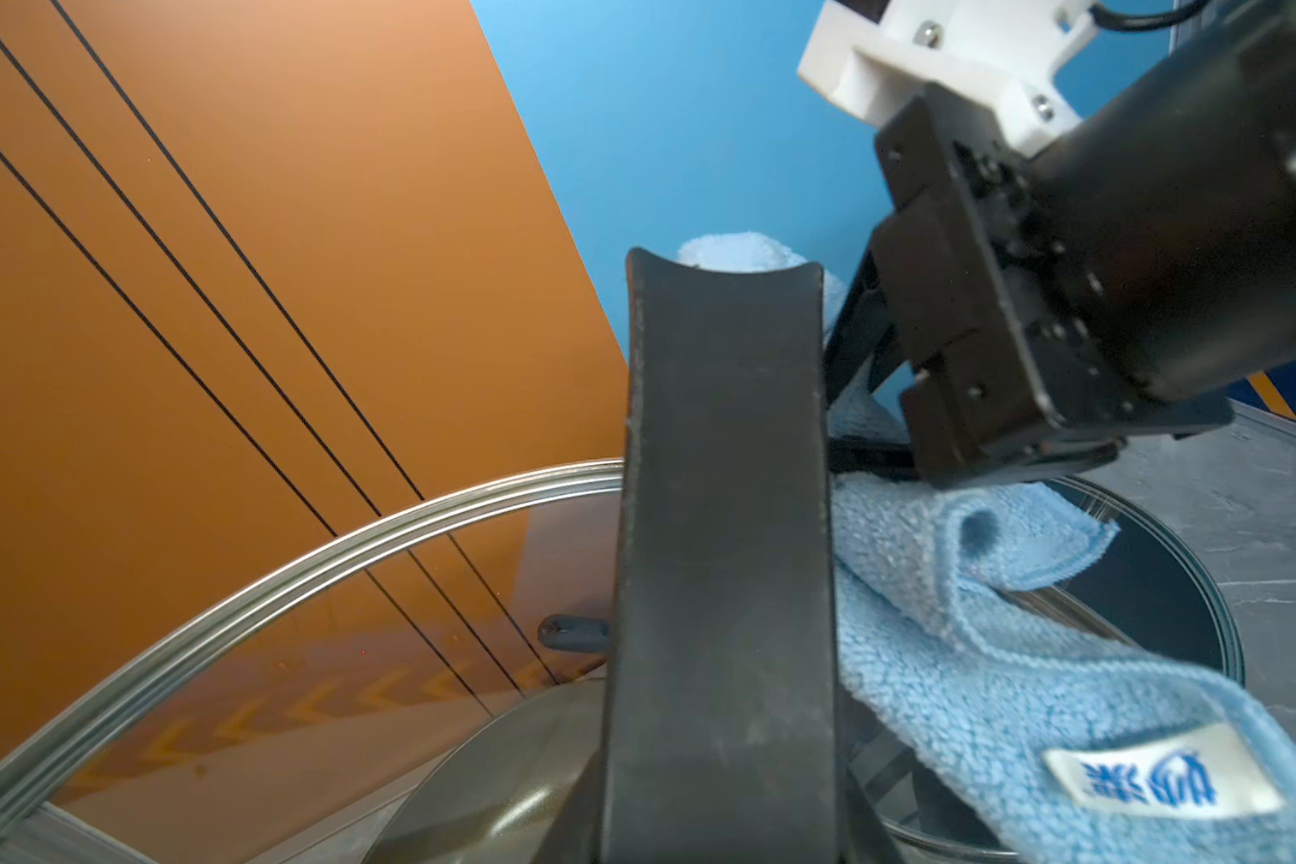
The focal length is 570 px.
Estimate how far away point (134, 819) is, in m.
0.53
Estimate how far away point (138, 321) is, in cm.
37.5
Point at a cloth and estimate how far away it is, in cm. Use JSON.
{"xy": [1026, 687], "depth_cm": 12.7}
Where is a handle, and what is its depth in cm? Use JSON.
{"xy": [573, 635], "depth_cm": 47.7}
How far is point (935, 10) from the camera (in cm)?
14.6
